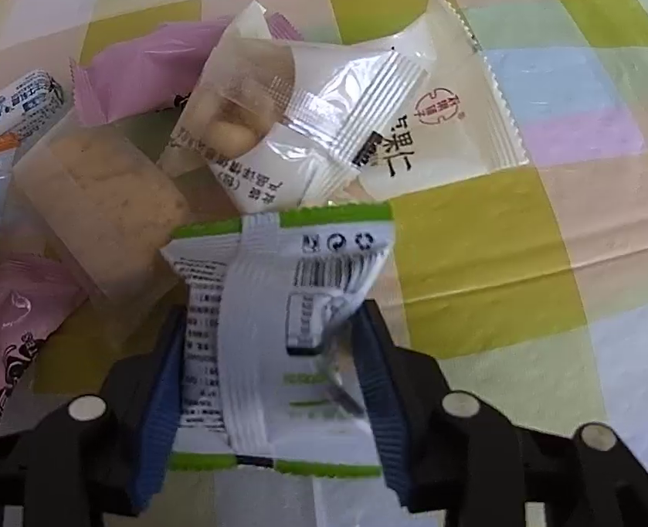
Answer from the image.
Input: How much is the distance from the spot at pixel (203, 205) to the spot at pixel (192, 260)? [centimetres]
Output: 2.1 cm
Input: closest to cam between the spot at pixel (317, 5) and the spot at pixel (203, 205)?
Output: the spot at pixel (203, 205)
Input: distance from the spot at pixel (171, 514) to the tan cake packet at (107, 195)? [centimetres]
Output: 9.4 cm
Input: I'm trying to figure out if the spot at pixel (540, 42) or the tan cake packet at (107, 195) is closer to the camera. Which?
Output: the tan cake packet at (107, 195)
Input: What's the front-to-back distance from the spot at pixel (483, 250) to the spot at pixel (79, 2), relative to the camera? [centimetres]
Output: 5.2 cm
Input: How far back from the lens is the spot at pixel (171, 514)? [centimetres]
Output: 11.3 cm
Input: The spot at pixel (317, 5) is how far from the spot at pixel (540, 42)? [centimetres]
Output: 9.8 cm
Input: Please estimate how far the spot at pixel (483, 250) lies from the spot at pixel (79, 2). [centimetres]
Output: 22.0 cm
